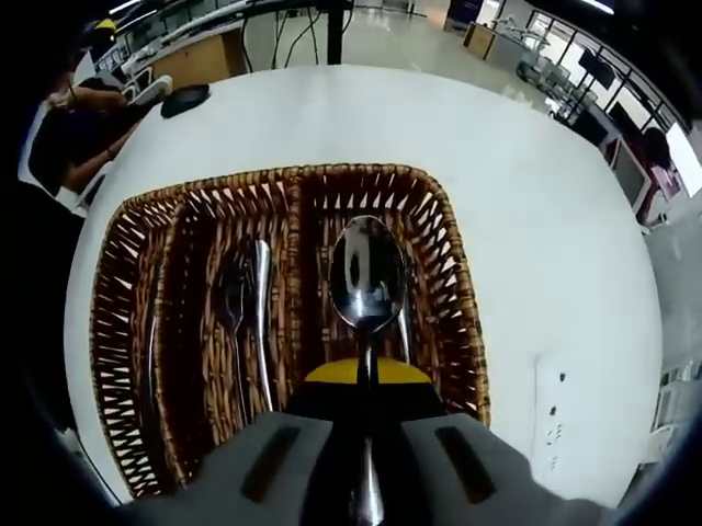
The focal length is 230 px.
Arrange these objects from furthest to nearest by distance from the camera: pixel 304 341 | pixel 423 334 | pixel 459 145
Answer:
pixel 459 145 > pixel 423 334 > pixel 304 341

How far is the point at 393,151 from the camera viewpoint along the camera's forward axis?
0.21 metres

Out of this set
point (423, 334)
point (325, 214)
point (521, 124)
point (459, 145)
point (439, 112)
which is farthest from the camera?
point (521, 124)

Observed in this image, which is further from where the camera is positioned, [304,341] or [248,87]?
[248,87]

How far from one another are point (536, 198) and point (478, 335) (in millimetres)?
232

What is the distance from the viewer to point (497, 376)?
14.1 cm

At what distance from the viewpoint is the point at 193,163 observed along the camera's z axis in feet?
0.61

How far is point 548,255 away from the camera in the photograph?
19.2 centimetres

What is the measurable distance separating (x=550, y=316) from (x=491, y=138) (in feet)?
0.78

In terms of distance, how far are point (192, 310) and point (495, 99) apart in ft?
1.72

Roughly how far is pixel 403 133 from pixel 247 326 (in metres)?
0.24

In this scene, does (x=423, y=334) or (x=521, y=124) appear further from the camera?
(x=521, y=124)

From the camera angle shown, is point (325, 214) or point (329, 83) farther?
point (329, 83)

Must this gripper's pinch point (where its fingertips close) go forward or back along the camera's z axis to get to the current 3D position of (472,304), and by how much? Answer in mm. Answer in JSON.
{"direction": "back", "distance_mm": 27}

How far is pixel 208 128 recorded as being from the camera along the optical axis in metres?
0.21

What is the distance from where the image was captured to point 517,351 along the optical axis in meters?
0.15

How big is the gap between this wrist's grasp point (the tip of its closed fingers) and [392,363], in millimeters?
27

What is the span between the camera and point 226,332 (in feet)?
0.41

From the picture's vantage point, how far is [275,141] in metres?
0.20

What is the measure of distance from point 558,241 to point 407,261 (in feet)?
0.69

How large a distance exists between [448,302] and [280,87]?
348mm

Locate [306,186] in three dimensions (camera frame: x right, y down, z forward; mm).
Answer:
(-33, -41, 129)

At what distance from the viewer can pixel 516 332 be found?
0.515 feet

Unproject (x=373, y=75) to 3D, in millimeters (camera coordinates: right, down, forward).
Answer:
(17, -288, 284)

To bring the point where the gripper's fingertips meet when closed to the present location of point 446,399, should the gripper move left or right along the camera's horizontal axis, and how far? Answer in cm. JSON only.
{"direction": "right", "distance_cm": 4.0}

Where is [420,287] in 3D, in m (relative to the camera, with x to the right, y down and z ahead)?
(0.038, 0.020, 0.146)

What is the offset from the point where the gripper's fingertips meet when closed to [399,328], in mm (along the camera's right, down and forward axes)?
(11, -11, 9)
